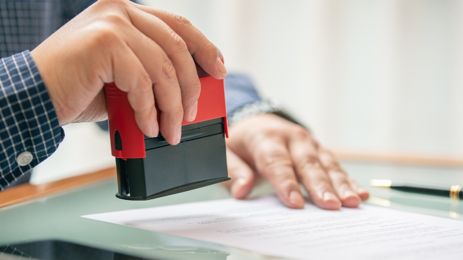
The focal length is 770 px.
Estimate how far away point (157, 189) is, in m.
0.54
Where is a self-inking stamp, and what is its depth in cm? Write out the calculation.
Position in the image: (164, 158)
Edges: (115, 165), (226, 126)
Span in pixels = √((226 - 115)² + (165 - 126)²) = 118 px
Actual span ≈ 8.4 cm
Distance from the camera = focal length · actual span / span in pixels = 770 · 8.4 / 118 = 54.8 cm
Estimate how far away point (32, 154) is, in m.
0.56
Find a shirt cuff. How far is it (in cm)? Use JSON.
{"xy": [6, 117], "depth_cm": 53.9}
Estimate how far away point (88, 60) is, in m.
0.51
